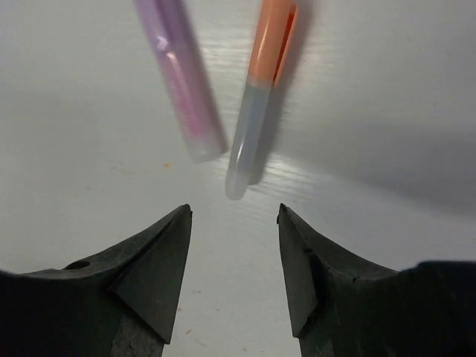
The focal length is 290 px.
Would you say the pen located at <167, 27> is left or right of the gripper?
Left

what's the side-to-side gap from the fingers to the orange cap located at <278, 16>
No need to be exact.
Right: 2 centimeters

From the fingertips, how far forward (along the gripper axis) is the pen located at <167, 27>? No need to be exact.
About 9 centimeters

How deep is the orange cap relative to the fingertips, in the gripper's pointing direction? No need to be exact.
About 7 centimeters

